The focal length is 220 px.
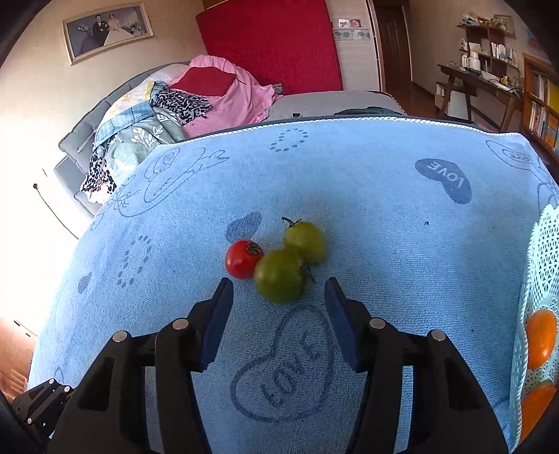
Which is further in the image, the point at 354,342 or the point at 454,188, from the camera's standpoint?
the point at 454,188

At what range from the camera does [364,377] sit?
94mm

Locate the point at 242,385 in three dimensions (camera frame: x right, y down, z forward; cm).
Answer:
(-2.1, 9.6, 10.5)

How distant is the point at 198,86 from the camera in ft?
4.084

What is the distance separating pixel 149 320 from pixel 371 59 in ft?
11.001

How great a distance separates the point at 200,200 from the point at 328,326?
18.3cm

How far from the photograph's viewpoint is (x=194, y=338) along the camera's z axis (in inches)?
2.76

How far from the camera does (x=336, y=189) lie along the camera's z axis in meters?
0.194

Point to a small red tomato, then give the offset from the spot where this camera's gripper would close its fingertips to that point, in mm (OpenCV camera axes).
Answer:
(242,258), offset (-24, -17, 11)

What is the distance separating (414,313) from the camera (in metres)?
0.108

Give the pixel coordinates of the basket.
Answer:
(545, 258)

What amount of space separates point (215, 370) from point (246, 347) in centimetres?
2.7

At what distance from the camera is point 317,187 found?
0.202 meters

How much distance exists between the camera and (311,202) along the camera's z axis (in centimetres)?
19.1

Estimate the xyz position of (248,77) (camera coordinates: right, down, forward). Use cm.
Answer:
(-25.1, -136.8, 157.0)

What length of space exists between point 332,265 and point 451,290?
9.1cm

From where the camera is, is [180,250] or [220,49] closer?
[180,250]

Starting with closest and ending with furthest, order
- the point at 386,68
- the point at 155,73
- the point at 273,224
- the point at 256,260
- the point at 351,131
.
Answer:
1. the point at 256,260
2. the point at 273,224
3. the point at 351,131
4. the point at 155,73
5. the point at 386,68

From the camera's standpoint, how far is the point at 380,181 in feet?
0.618
